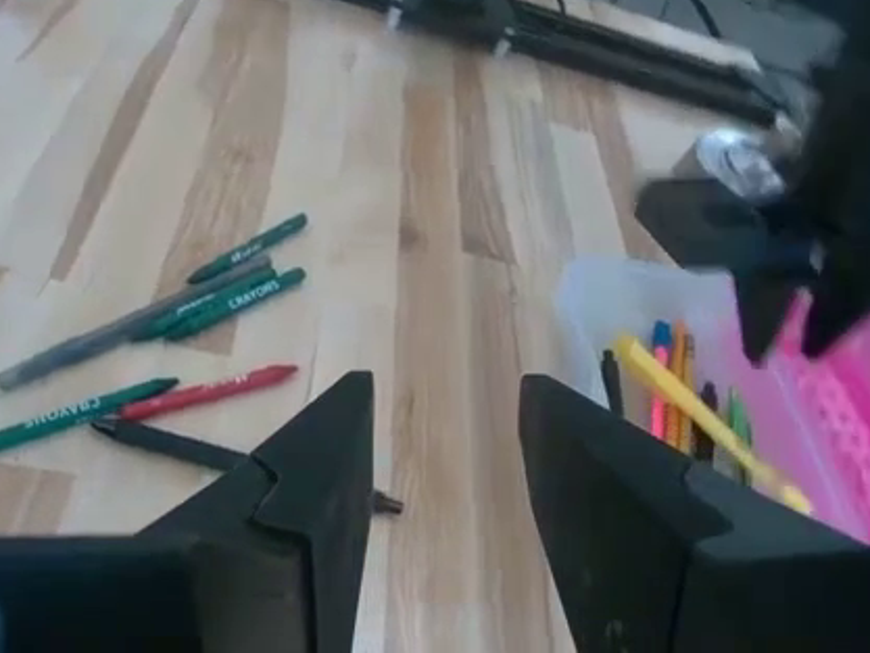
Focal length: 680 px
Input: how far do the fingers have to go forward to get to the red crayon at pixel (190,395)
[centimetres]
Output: 18.5 centimetres
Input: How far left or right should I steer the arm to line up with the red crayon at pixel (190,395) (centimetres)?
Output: left 10.4 centimetres
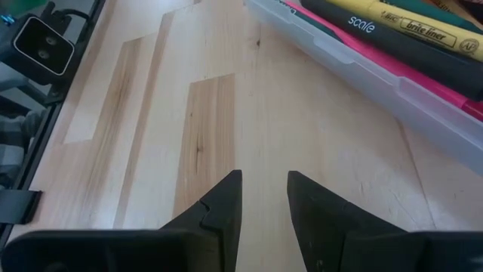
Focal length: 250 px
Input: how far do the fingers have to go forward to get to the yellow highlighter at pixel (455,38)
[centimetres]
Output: 2.0 centimetres
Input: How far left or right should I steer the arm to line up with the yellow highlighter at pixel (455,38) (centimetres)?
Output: right 8.3 centimetres
